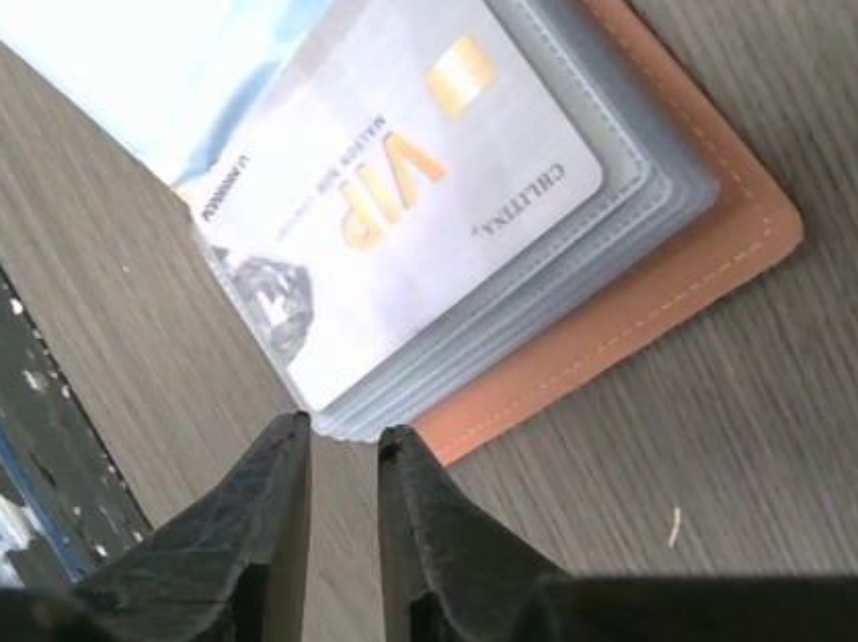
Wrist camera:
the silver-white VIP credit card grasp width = 5 cm
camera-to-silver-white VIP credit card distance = 15 cm
